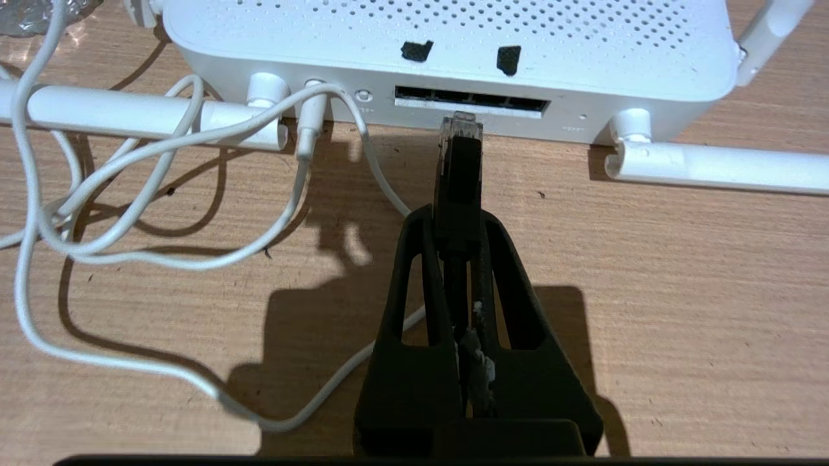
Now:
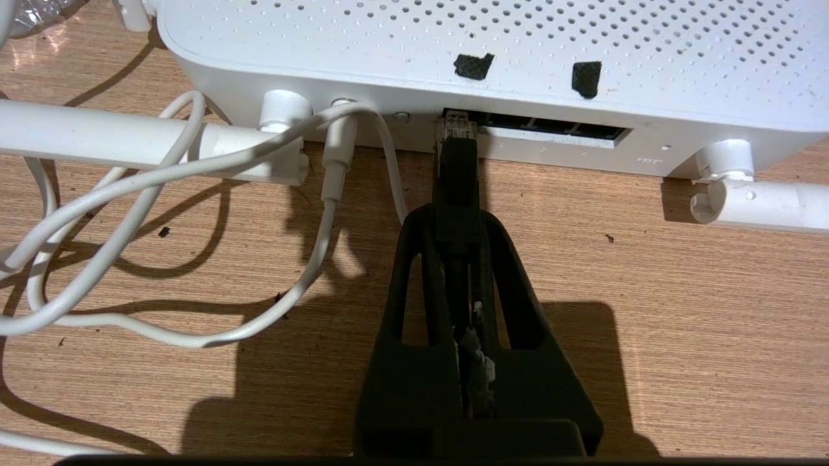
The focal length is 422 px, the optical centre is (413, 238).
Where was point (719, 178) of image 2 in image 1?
[623, 140]
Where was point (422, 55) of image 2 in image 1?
[375, 42]
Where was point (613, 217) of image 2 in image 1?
[545, 178]
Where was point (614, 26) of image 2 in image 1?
[533, 17]
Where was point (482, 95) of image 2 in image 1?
[424, 74]
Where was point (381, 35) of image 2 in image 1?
[342, 27]
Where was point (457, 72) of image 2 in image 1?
[403, 56]
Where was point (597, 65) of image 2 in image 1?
[517, 48]
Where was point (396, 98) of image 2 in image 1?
[356, 78]
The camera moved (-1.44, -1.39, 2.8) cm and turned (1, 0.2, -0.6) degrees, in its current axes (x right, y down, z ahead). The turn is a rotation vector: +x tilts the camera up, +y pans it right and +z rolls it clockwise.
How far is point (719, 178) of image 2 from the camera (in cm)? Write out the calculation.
Same point in image 1: (623, 140)
Lens distortion: small
Corrected for the turn = (623, 140) rotated by (-1, -0.2, 0.6) degrees = (621, 150)
Parallax in x = 621 - 719 = -98 px
Pixels from centre = 621 - 413 = 208 px
Depth = (focal length × move right - pixels from centre × move ahead) / parallax = (422 × (-1.44) - 208 × 2.8) / (-98) = (-607.68 - 582.4) / (-98) = -1190.08 / (-98) = 12.1 cm
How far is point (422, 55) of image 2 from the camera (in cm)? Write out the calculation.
Same point in image 1: (375, 42)
Lens distortion: small
Corrected for the turn = (375, 42) rotated by (-1, -0.2, 0.6) degrees = (376, 50)
Parallax in x = 376 - 422 = -46 px
Pixels from centre = 376 - 413 = -37 px
Depth = (focal length × move right - pixels from centre × move ahead) / parallax = (422 × (-1.44) - (-37) × 2.8) / (-46) = (-607.68 - (-103.6)) / (-46) = -504.08 / (-46) = 11.0 cm
